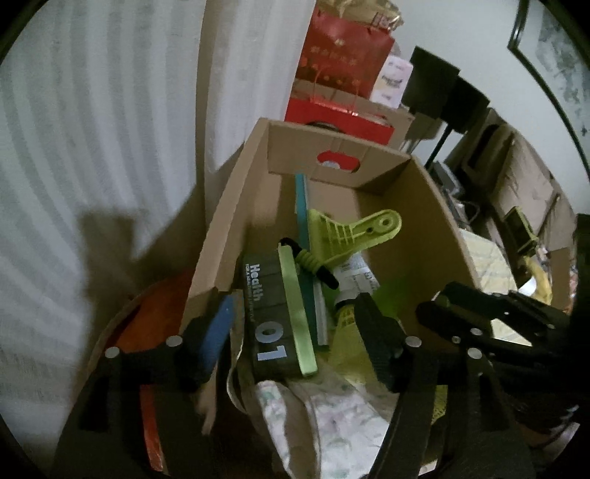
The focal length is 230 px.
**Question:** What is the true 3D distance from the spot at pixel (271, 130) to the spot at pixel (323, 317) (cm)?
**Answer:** ~22.9 cm

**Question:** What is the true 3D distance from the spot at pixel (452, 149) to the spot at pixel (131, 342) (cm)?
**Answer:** ~138.6 cm

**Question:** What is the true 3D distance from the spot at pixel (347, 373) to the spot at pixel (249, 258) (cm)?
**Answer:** ~11.3 cm

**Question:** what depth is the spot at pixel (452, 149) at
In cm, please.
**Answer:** ~89.5 cm

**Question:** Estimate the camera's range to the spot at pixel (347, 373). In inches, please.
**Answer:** ~4.8 in

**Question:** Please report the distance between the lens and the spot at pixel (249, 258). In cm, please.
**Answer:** ~17.9 cm

